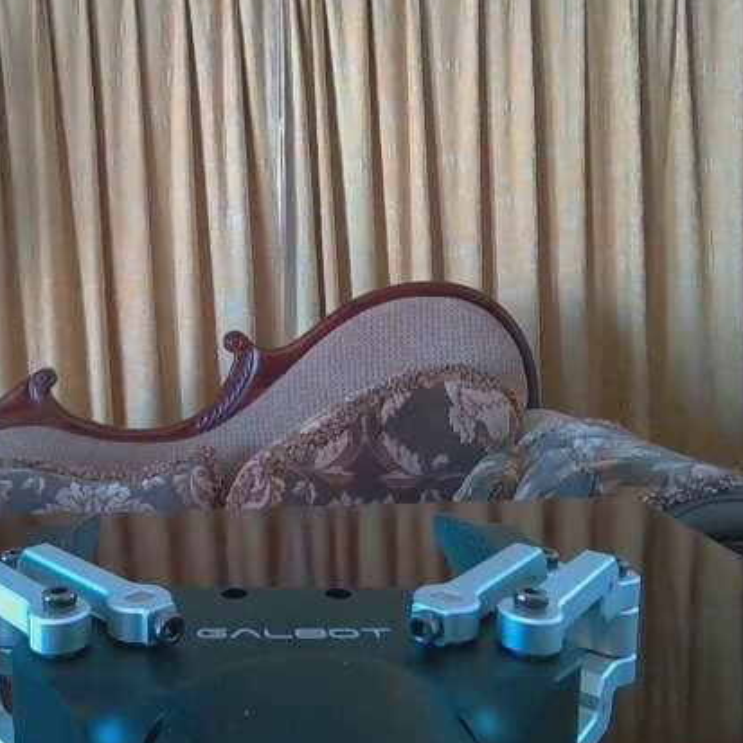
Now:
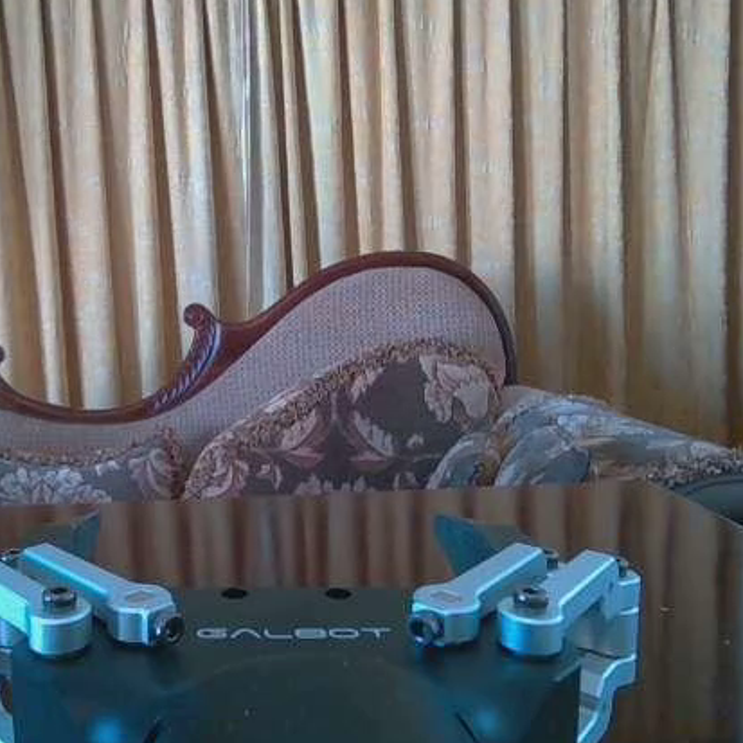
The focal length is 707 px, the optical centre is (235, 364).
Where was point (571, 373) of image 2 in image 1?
[594, 398]
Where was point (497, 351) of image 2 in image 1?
[519, 377]
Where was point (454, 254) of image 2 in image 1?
[479, 283]
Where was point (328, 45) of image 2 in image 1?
[359, 86]
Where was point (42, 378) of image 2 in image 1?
[88, 399]
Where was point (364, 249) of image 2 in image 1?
[393, 279]
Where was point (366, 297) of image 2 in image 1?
[394, 326]
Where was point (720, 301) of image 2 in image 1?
[742, 327]
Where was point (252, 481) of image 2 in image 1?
[288, 497]
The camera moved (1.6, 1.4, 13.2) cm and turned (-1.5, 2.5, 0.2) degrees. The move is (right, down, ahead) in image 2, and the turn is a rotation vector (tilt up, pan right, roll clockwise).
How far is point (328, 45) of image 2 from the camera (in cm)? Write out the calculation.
Match in image 1: (359, 86)
Lens distortion: small
With the camera's turn undone = (359, 86) rotated by (1.5, -2.5, -0.2) degrees = (328, 66)
Shift in y = 66 - 45 = 21 px
Pixels from centre = 66 - 364 = -298 px
Depth = (focal length · move down - pixels from centre · move ahead) / shift = (707 · 1.4 - (-298) · 13.2) / 21 = (989.8 - (-3933.6)) / 21 = 4923.4 / 21 = 234.4 cm
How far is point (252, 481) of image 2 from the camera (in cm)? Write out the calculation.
Match in image 1: (288, 497)
Lens distortion: small
With the camera's turn undone = (288, 497) rotated by (1.5, -2.5, -0.2) degrees = (257, 478)
Shift in x = 257 - 252 = 5 px, too small to triangulate
Depth ≈ 154.1 cm
